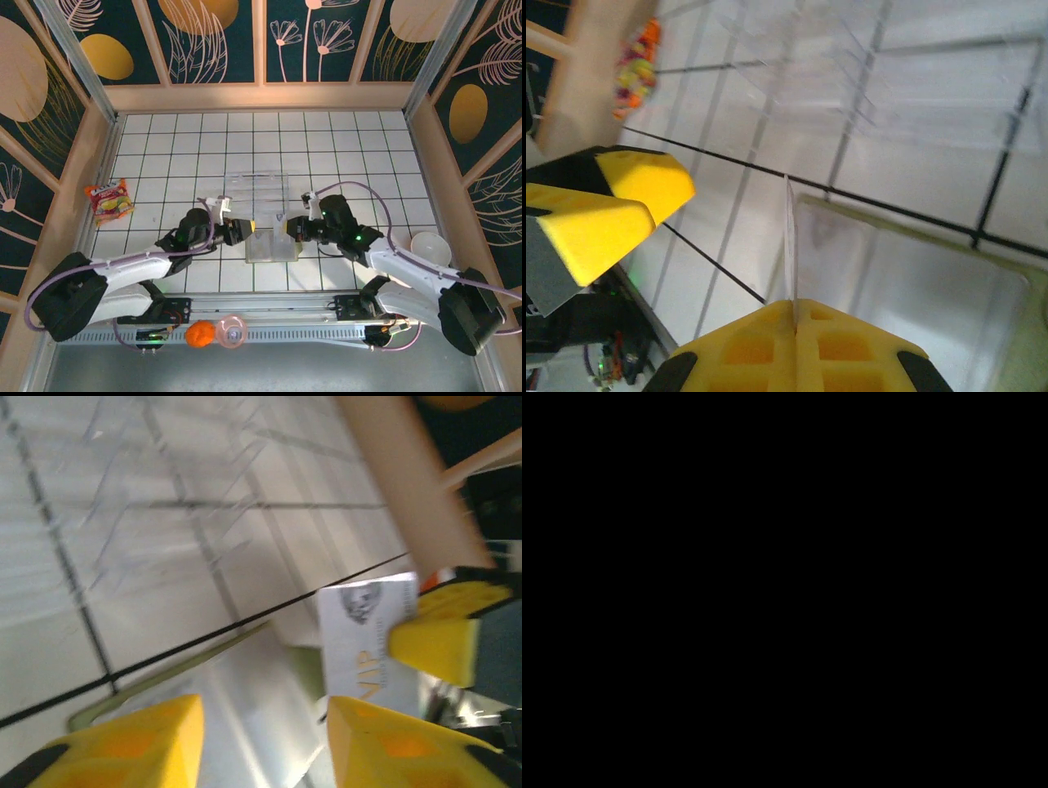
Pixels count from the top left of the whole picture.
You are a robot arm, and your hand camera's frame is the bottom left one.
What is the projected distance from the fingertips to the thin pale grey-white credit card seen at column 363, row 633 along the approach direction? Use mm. 66
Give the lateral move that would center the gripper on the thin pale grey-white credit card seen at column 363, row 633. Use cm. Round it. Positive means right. 5
